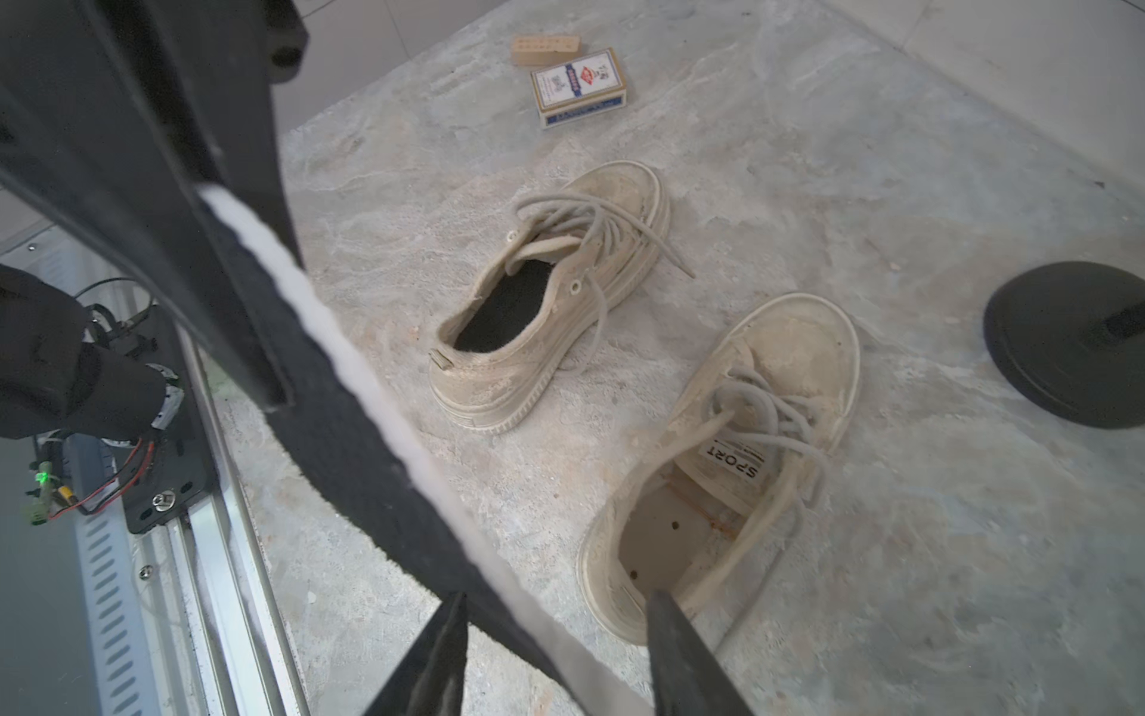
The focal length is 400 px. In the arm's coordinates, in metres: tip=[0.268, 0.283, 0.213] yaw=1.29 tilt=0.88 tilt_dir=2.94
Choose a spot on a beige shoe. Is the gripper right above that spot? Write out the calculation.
Beige shoe: pixel (712, 483)
Going straight down, the gripper lands at: (583, 584)
Gap right in the picture ~ 0.081 m
Gap up in the picture ~ 0.052 m
Picture right, in the arm's axes = (cos(yaw), sin(yaw)) = (cos(1.29), sin(1.29)) = (0.277, 0.961)
Picture up, in the arm's axes = (-sin(yaw), cos(yaw)) = (-0.961, 0.277)
Move = gap right * picture right + gap up * picture up = 0.081 * (0.277, 0.961) + 0.052 * (-0.961, 0.277) = (-0.028, 0.092) m
New position = tip + move = (0.268, 0.283) + (-0.028, 0.092) = (0.240, 0.375) m
Distance to move = sqrt((-0.028)**2 + 0.092**2) = 0.096 m
Lined up (within 0.02 m)? 0.096 >= 0.02, so no
